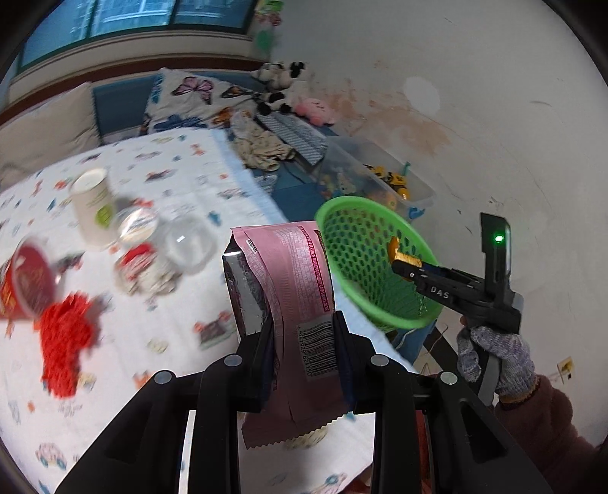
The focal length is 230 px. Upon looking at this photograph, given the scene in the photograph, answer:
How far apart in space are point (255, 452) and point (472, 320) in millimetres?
239

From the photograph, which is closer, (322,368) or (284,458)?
(322,368)

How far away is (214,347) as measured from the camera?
20.3cm

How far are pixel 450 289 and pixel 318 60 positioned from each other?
1410 millimetres

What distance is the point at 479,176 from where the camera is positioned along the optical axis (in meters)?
0.677

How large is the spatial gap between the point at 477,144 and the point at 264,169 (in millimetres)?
900

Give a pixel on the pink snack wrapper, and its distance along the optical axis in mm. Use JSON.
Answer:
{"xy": [300, 273], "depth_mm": 123}

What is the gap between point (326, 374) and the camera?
10.9 cm

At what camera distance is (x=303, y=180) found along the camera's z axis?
3.351 feet

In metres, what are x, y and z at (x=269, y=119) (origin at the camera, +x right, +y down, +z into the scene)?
(-0.185, -0.763, 1.110)

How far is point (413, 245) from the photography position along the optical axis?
1.496 ft

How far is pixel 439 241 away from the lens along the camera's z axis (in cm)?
89.9

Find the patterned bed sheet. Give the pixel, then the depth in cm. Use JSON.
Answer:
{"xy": [164, 315], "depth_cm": 20.2}

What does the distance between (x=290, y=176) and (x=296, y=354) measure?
0.997 meters

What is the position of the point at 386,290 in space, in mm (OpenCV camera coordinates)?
(192, 73, 515)

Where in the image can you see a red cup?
(22,281)

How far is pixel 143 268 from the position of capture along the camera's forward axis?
6.92 inches

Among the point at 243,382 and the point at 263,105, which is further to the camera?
the point at 263,105

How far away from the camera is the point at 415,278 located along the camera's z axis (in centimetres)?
24.6

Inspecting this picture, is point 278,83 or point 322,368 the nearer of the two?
point 322,368
